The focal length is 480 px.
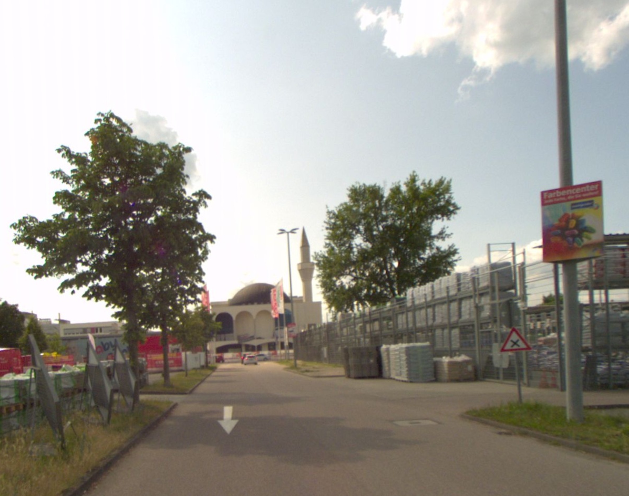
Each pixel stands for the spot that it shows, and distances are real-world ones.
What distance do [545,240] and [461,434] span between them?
11.9 feet

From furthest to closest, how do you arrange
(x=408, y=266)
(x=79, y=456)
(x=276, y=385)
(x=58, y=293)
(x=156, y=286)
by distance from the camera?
(x=408, y=266) > (x=276, y=385) > (x=156, y=286) > (x=58, y=293) > (x=79, y=456)

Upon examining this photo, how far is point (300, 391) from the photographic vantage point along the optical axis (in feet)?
61.8

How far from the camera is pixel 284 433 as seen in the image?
30.4ft

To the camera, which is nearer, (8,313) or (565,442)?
(565,442)

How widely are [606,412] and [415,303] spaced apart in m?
16.2

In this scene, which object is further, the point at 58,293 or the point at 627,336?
the point at 627,336

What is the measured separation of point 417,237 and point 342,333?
2067 cm

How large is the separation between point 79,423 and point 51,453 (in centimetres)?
233

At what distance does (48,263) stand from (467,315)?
18.0 metres

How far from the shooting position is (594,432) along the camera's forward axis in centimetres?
813

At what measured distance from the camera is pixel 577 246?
8820mm

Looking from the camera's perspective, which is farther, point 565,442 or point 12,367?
point 12,367

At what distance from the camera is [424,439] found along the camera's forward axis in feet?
28.0

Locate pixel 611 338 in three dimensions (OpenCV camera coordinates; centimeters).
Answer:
(864, 287, 1591)

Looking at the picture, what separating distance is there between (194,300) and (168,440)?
12.2 m

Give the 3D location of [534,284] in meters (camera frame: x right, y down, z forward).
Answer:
(6.82, 1.34, 17.05)

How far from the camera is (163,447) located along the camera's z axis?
7871 mm

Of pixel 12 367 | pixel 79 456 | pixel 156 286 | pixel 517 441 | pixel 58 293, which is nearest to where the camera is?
pixel 79 456

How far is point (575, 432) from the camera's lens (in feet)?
26.5

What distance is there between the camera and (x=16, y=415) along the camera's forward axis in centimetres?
741

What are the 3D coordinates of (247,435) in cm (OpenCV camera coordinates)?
(-135, 368, 893)

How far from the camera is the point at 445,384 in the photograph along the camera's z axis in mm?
19630
